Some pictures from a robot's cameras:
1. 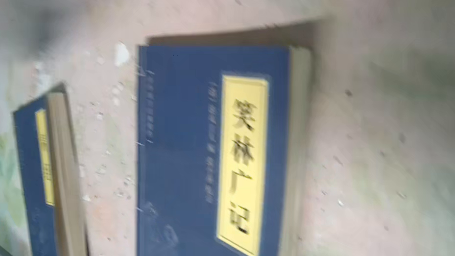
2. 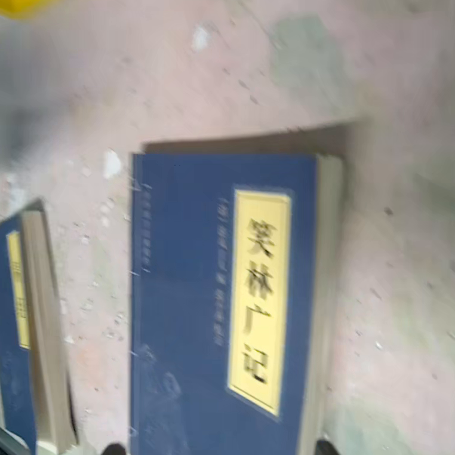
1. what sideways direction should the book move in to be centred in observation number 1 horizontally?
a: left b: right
b
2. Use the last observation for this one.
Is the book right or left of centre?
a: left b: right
a
